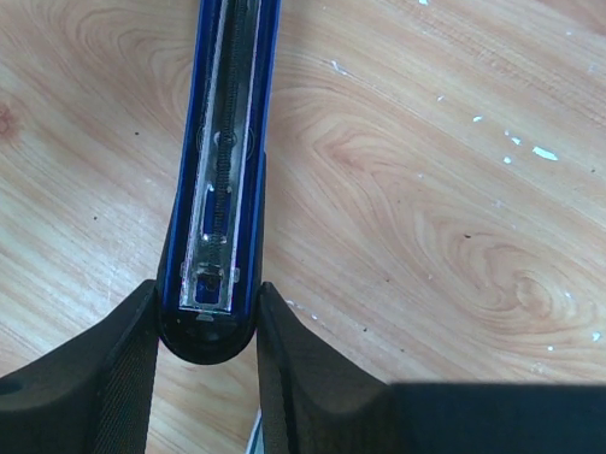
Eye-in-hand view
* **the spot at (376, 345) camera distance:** 0.19 m
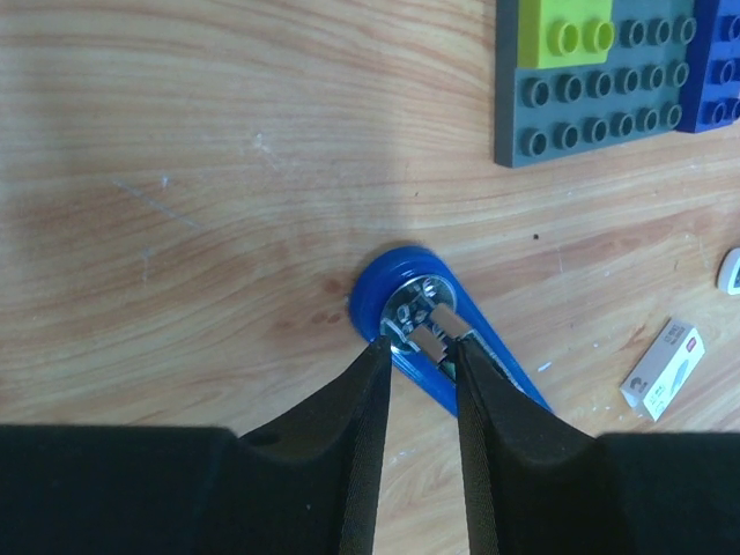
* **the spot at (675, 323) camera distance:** 0.28 m
